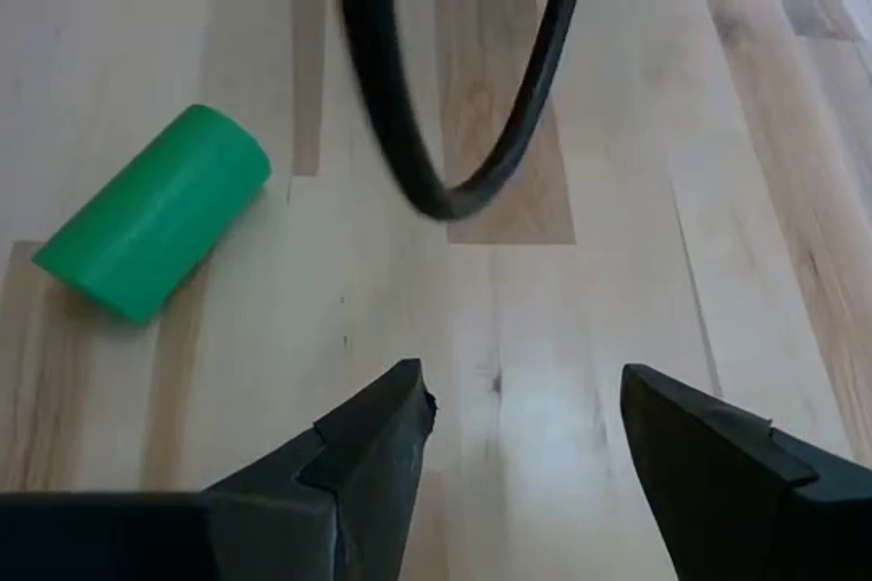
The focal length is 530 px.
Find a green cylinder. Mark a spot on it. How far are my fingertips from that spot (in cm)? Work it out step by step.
Where the fingertips would meet: at (529, 384), depth ≈ 10.9 cm
Green cylinder: at (128, 247), depth ≈ 13.6 cm
Forward = object depth - fingertip depth = 13.6 - 10.9 = 2.7 cm
Right of the fingertips ≈ -10.2 cm
Down from the fingertips ≈ -3.1 cm
Straight-line distance = √(forward² + right² + down²) = √(2.7² + (-10.2)² + (-3.1)²) = 11.0 cm
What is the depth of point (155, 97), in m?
0.18
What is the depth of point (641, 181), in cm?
20.5
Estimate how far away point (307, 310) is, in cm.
16.3
